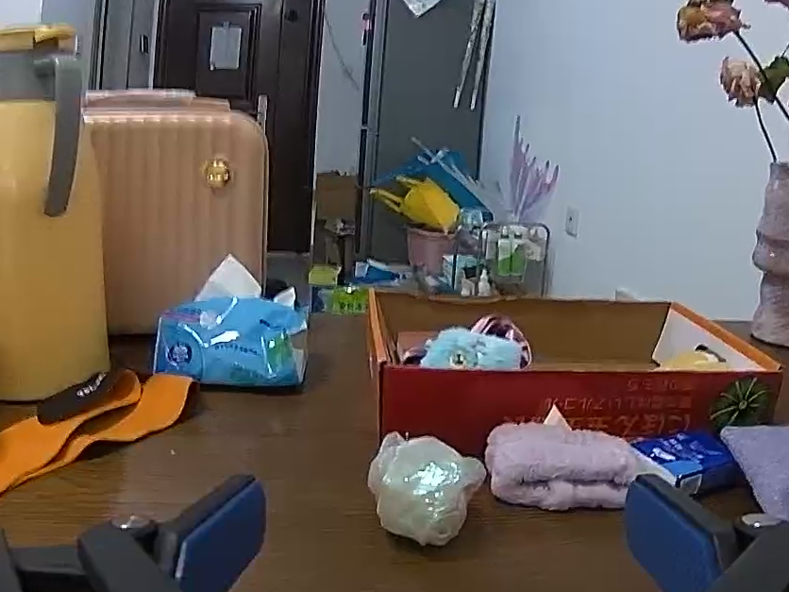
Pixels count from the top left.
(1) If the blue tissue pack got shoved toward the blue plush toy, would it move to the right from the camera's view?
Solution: no
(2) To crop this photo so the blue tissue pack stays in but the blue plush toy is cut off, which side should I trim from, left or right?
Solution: left
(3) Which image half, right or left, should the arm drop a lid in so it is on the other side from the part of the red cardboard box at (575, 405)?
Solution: left
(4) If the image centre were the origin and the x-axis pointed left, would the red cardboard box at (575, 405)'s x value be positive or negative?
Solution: negative
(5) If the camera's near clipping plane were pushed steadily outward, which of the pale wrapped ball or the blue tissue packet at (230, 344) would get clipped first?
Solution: the pale wrapped ball
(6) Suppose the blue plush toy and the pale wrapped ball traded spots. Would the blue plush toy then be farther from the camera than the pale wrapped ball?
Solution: no
